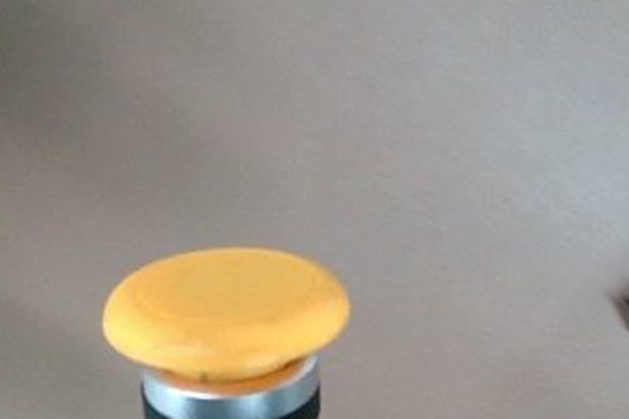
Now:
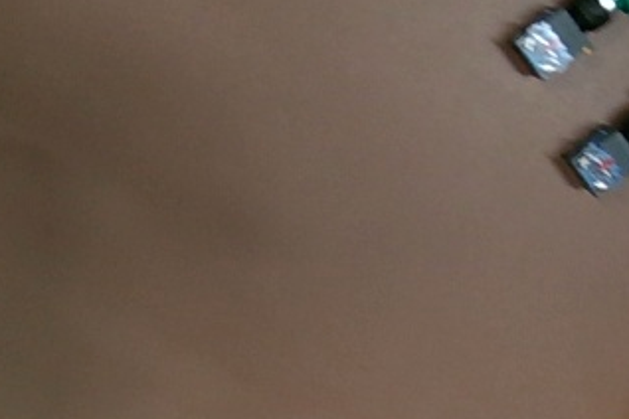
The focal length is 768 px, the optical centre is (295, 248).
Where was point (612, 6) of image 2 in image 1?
out of view
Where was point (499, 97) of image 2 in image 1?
[604, 355]
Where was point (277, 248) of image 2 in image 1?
out of view
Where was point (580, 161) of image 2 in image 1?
out of view
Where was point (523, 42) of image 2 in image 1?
out of view
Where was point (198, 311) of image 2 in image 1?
out of view
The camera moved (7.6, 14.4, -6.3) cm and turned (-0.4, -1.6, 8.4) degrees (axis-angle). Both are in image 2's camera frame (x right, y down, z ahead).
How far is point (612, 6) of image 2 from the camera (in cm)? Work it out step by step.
In image 1: out of view, so can't triangulate
Depth: about 50.8 cm
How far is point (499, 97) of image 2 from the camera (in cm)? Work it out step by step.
In image 1: (604, 355)
Lens distortion: small
With the camera's turn undone = (604, 355) rotated by (0.4, 1.6, -8.4) degrees = (641, 302)
Disparity in y = 302 - 97 = 205 px
Pixels from centre = 302 - 248 = 54 px
Depth = (focal length * move down - pixels from centre * move ahead) / disparity = (768 * 14.4 - 54 * (-6.3)) / 205 = (11059.2 - (-340.2)) / 205 = 11399.4 / 205 = 55.6 cm
